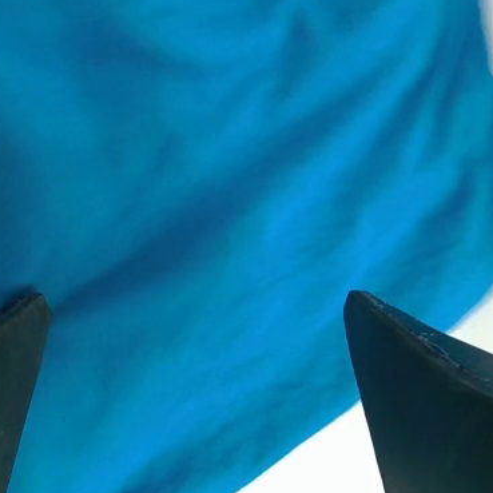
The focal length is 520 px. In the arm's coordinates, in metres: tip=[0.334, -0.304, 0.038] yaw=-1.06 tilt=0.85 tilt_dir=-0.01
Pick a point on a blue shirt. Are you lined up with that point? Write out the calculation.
Blue shirt: pixel (167, 119)
Spot straight below the gripper: (157, 283)
Gap right in the image ≈ 0.002 m
Gap up in the image ≈ 0.051 m
Image right, in the arm's axes = (cos(yaw), sin(yaw)) = (cos(-1.06), sin(-1.06)) = (0.489, -0.872)
Image up, in the arm's axes = (-sin(yaw), cos(yaw)) = (0.872, 0.489)
Move = gap right × image right + gap up × image up = 0.002 × (0.489, -0.872) + 0.051 × (0.872, 0.489) = (0.045, 0.023) m
Goal = tip + move = (0.334, -0.304) + (0.045, 0.023) = (0.379, -0.281) m
Distance to move = √(0.045² + 0.023²) = 0.051 m
Lined up (within 0.02 m)? 0.051 ≥ 0.02, so no
